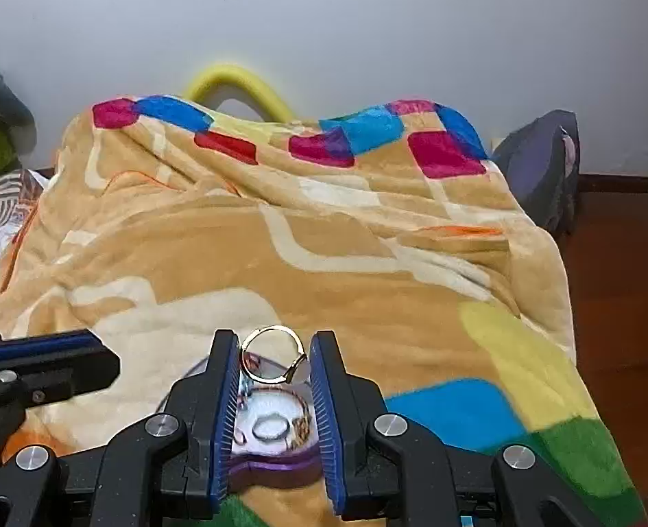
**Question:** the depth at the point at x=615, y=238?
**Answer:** 1301 millimeters.

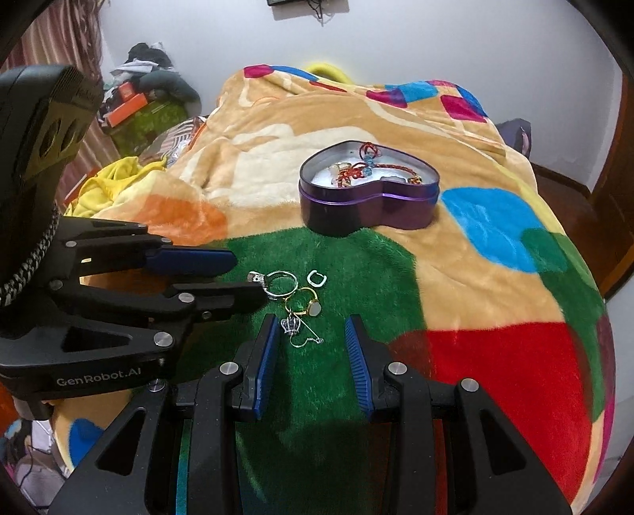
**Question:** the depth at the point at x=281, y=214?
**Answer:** 183 millimeters.

